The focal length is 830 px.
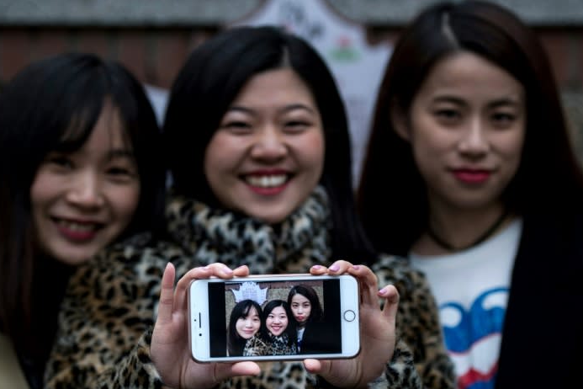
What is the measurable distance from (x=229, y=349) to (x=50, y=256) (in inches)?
41.9

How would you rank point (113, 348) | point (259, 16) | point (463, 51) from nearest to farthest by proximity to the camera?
point (113, 348) < point (463, 51) < point (259, 16)

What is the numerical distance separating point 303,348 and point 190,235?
2.27ft

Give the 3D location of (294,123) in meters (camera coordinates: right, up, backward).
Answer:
(0.01, 0.20, -2.32)

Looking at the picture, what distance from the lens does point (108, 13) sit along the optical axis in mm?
3912

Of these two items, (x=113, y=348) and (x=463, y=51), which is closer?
(x=113, y=348)

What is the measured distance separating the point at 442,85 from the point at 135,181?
1.01 m

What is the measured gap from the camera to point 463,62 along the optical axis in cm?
261

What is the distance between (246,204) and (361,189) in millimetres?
747

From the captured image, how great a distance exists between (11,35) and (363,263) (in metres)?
2.39

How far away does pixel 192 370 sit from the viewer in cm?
177

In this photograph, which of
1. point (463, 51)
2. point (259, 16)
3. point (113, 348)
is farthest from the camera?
point (259, 16)

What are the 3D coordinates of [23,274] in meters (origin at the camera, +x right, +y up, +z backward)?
(-0.78, -0.23, -2.42)

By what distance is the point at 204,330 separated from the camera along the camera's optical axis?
1.72m

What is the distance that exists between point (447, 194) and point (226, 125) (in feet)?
2.56

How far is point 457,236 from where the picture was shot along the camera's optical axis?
276 cm

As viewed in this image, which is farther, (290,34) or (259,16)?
(259,16)

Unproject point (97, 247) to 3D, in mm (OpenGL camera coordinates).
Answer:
(-591, -160, -2516)

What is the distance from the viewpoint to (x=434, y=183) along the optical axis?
268cm

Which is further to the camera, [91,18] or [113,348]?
[91,18]

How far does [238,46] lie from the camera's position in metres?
2.33

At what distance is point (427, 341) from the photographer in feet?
7.35

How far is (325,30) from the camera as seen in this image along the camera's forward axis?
3.40 meters
